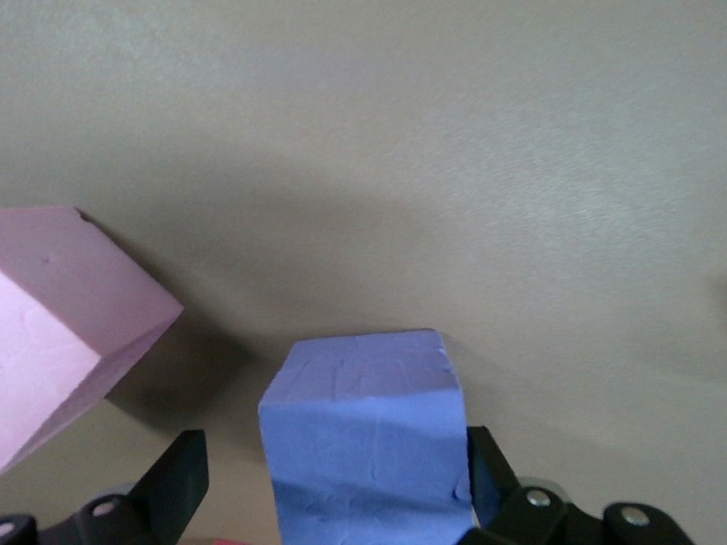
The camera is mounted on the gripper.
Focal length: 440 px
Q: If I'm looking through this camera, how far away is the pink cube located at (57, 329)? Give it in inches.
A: 5in
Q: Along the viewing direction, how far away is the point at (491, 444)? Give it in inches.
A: 5in
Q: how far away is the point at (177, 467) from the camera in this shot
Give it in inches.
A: 5in
